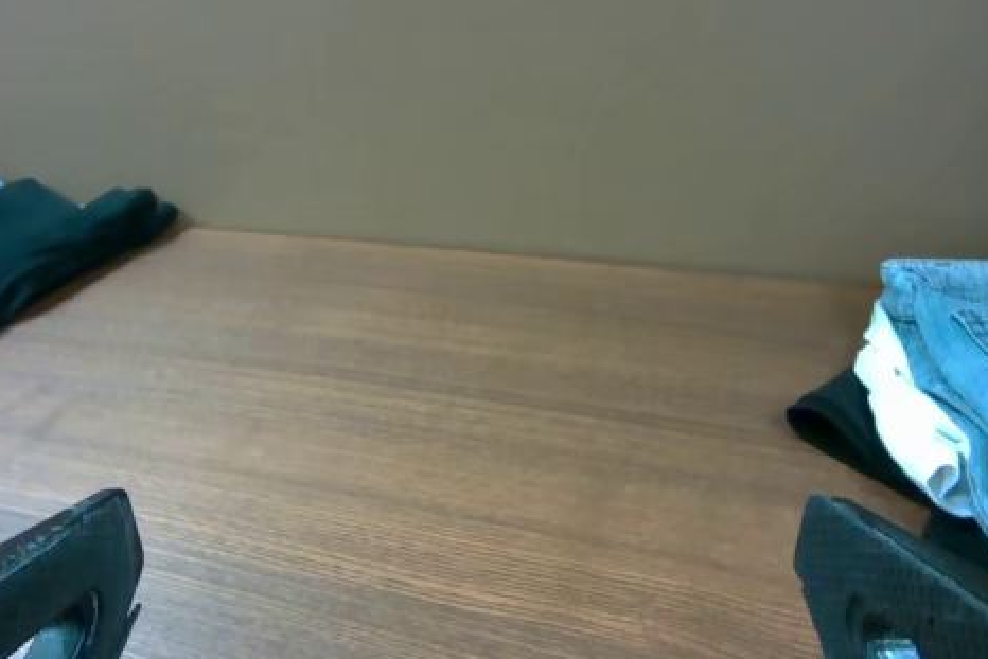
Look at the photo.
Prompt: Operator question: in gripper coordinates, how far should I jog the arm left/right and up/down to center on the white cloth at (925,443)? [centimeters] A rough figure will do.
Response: 23 cm right, 16 cm down

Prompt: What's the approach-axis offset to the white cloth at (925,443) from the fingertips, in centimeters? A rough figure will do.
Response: ~22 cm

